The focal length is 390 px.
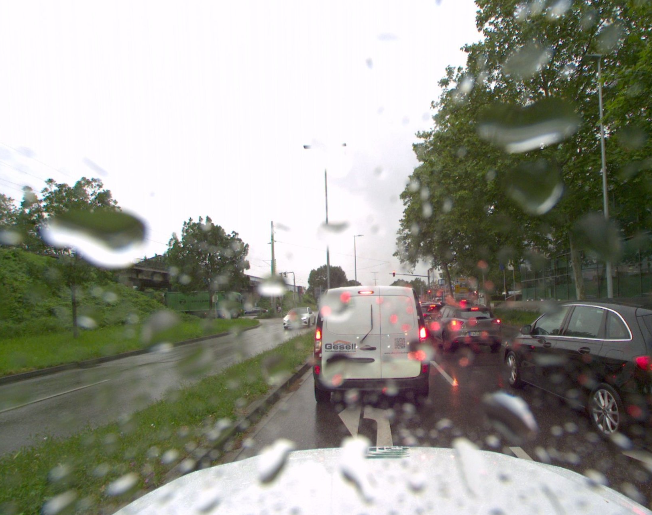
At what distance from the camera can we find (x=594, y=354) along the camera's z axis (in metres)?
3.87

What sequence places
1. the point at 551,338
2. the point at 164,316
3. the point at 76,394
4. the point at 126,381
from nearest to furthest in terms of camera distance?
the point at 551,338 < the point at 76,394 < the point at 126,381 < the point at 164,316

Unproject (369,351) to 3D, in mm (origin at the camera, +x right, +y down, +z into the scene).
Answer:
(655, 1328, 5443)

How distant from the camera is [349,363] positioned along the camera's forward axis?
17.8 feet

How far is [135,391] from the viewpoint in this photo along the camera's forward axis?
25.9ft

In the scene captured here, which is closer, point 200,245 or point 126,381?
point 126,381

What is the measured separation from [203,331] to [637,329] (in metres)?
23.1

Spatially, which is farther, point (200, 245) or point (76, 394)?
point (200, 245)

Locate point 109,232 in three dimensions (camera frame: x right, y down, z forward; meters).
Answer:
(-9.14, -0.94, 18.24)

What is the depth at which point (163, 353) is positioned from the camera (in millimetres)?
18846

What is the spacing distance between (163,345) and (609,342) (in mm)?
17994

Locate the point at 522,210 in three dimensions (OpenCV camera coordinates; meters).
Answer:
(10.28, -2.41, 19.44)

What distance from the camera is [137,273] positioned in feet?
160

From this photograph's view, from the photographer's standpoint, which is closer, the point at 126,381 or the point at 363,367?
the point at 363,367

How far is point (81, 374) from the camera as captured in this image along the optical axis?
44.7 feet

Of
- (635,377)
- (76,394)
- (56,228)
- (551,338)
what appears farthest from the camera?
(56,228)

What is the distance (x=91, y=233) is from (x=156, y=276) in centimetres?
3706

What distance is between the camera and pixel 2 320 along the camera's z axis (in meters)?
20.9

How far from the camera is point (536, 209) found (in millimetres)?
16991

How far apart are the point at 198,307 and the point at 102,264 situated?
31783 mm

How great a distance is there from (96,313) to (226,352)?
17.0m

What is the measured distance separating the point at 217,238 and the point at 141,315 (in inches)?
318

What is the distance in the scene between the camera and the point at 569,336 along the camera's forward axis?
4.46 meters
